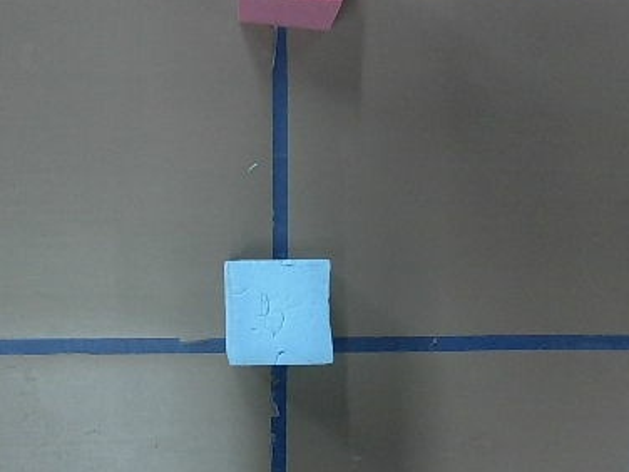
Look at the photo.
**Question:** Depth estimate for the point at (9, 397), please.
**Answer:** 47.6 centimetres

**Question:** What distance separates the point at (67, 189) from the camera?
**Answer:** 48.3 centimetres

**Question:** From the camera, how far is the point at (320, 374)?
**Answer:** 50.0 centimetres

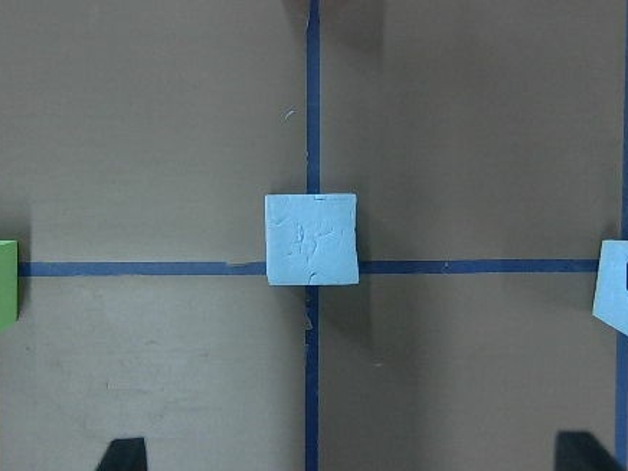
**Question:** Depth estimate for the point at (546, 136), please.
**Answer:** 50.8 centimetres

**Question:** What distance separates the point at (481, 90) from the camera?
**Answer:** 50.2 centimetres

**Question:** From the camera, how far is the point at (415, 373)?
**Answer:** 51.3 centimetres

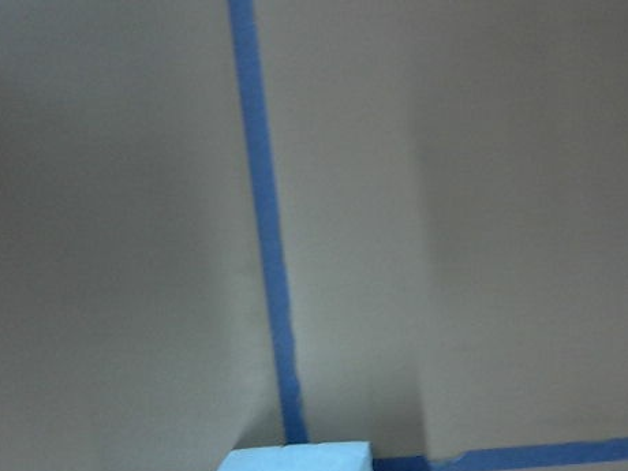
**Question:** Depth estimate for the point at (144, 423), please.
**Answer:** 28.5 centimetres

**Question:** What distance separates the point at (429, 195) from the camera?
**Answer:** 25.3 centimetres

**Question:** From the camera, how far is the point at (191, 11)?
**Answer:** 26.3 centimetres

